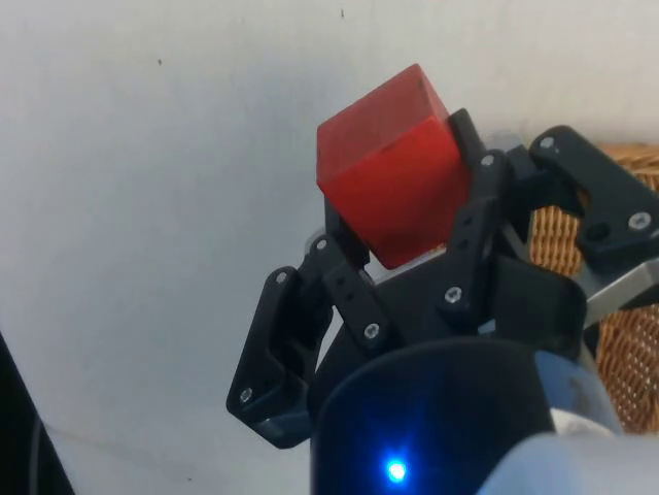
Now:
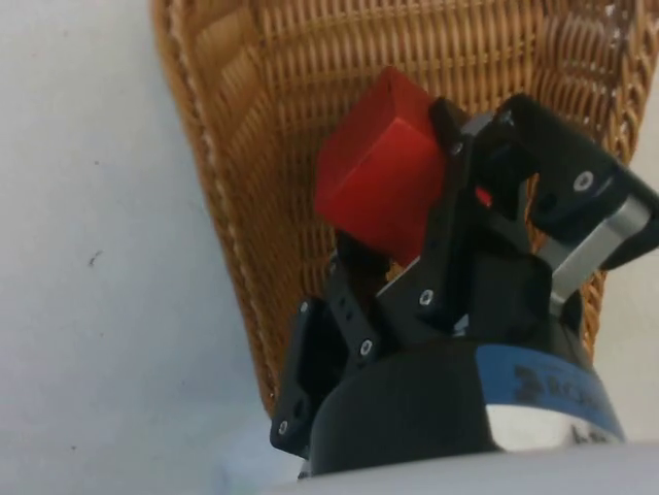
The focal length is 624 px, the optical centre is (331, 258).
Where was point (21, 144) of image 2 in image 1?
[261, 245]
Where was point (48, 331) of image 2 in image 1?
[215, 382]
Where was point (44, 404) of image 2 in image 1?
[182, 441]
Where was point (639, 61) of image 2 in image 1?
out of view
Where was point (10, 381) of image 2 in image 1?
[163, 418]
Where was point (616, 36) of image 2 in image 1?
out of view
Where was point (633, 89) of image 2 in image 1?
out of view
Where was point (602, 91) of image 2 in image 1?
out of view
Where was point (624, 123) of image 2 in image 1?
out of view
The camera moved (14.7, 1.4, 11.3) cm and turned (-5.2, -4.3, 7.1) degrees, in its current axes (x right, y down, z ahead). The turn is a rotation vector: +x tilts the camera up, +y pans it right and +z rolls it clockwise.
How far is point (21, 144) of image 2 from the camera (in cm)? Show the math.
In image 1: (261, 245)
Lens distortion: small
Without the rotation = (261, 245) rotated by (5.2, 4.3, -7.1) degrees = (303, 194)
Shift in x = 303 - 21 = 282 px
Pixels from centre = 303 - 331 = -28 px
Depth = (focal length * move right - pixels from centre * move ahead) / shift = (624 * 14.7 - (-28) * 11.3) / 282 = (9172.8 - (-316.4)) / 282 = 9489.2 / 282 = 33.6 cm
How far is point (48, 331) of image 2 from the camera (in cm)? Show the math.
In image 1: (215, 382)
Lens distortion: small
Without the rotation = (215, 382) rotated by (5.2, 4.3, -7.1) degrees = (276, 333)
Shift in x = 276 - 48 = 228 px
Pixels from centre = 276 - 331 = -55 px
Depth = (focal length * move right - pixels from centre * move ahead) / shift = (624 * 14.7 - (-55) * 11.3) / 228 = (9172.8 - (-621.5)) / 228 = 9794.3 / 228 = 43.0 cm
